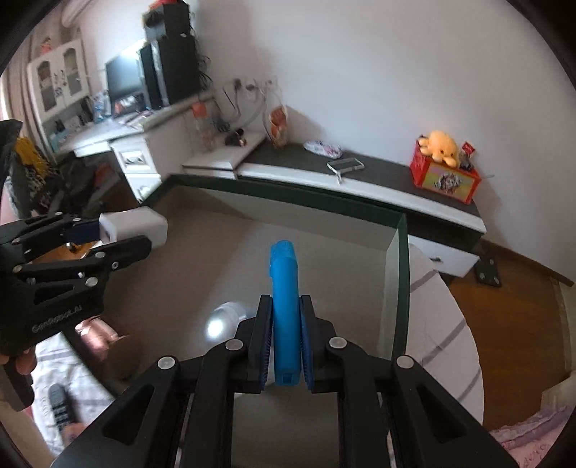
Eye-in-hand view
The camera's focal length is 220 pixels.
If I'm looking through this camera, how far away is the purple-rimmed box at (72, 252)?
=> No purple-rimmed box in this image.
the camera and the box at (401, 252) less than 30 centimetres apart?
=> Yes.
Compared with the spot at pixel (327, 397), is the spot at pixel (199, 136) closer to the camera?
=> No.
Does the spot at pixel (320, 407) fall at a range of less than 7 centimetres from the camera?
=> No.
